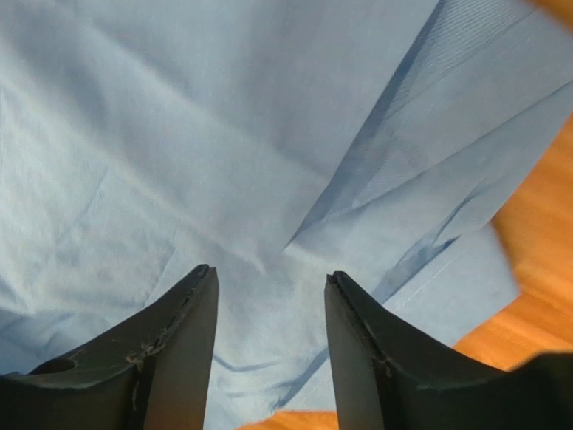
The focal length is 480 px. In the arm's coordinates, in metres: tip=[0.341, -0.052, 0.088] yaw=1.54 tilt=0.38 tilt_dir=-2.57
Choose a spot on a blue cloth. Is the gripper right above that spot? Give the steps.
Blue cloth: at (98, 123)
Spot straight below the gripper: (308, 172)
Error right in the image: about -0.102 m
Error up in the image: about 0.015 m
Image right, in the arm's axes = (cos(yaw), sin(yaw)) = (cos(1.54), sin(1.54)) = (0.031, 1.000)
Image up, in the arm's axes = (-sin(yaw), cos(yaw)) = (-1.000, 0.031)
Move = error right * image right + error up * image up = -0.102 * (0.031, 1.000) + 0.015 * (-1.000, 0.031) = (-0.018, -0.102) m
New position = tip + move = (0.341, -0.052) + (-0.018, -0.102) = (0.323, -0.154) m
Distance to move = sqrt((-0.018)^2 + (-0.102)^2) = 0.104 m
Lined up (within 0.02 m)? 0.104 >= 0.02, so no
